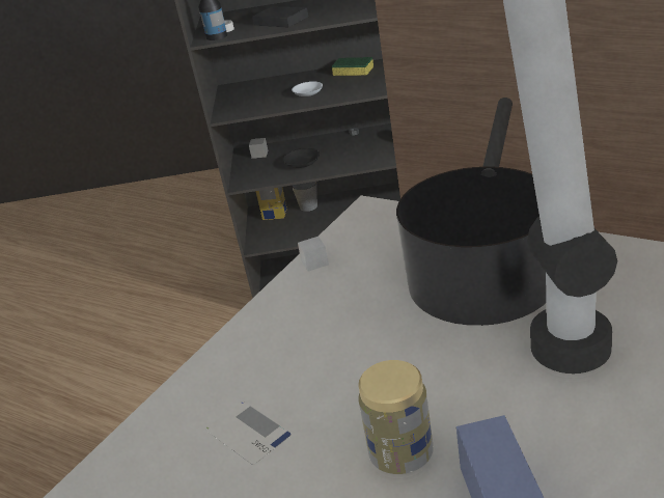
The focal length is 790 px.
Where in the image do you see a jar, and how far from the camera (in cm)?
(395, 416), 73.3 cm

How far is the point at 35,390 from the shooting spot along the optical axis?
2.29 meters

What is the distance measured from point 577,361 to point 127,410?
1.58 metres

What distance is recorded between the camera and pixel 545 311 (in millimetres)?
899

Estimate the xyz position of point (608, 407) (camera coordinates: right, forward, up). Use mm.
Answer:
(286, 806, -164)

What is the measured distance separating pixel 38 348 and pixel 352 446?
189.1 cm

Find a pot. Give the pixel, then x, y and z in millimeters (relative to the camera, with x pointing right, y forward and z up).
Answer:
(473, 220), at (197, 1093, 40)

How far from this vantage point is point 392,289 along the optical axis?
104.5 cm

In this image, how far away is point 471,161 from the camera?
130.5cm

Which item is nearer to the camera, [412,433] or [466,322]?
[412,433]

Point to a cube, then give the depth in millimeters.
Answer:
(312, 253), 1105 millimeters

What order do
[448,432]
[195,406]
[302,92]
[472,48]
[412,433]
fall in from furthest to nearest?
1. [302,92]
2. [472,48]
3. [195,406]
4. [448,432]
5. [412,433]

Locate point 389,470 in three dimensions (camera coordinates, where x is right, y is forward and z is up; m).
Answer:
(0.056, 0.771, -0.216)

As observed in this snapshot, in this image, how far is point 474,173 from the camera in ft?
3.47

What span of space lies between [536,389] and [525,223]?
28.7 centimetres

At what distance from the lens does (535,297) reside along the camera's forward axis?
948 mm

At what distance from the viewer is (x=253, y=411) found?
0.89m

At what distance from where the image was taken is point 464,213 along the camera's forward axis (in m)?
1.09

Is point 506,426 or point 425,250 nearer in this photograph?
point 506,426

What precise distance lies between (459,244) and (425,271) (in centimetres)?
17.5
